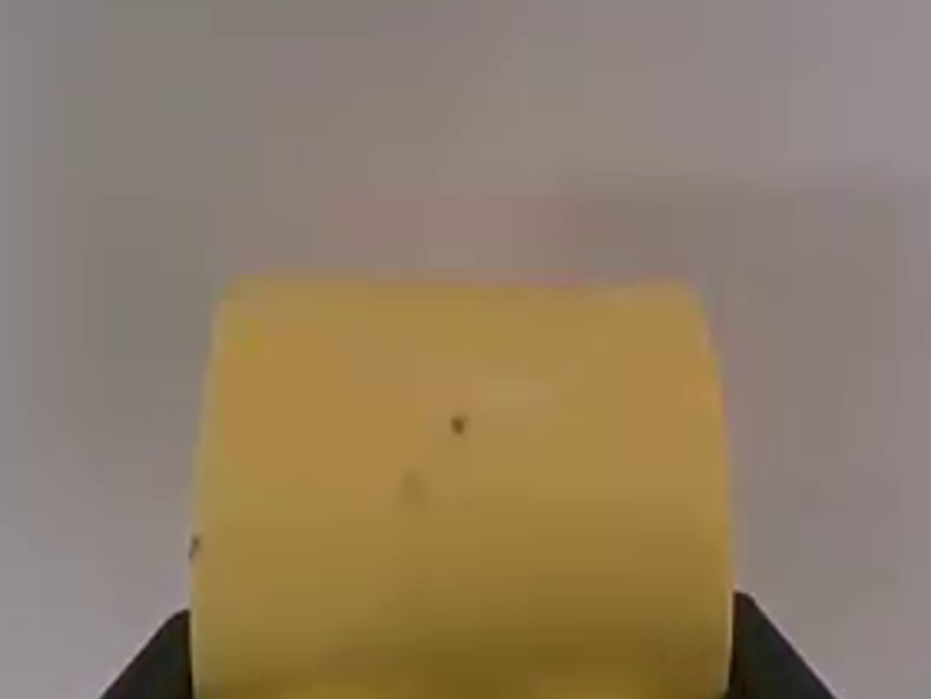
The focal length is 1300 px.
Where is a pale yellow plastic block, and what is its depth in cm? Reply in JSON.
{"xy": [465, 574], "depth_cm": 7.7}
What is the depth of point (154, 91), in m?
0.107
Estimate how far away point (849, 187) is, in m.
0.116
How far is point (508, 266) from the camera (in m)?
0.115
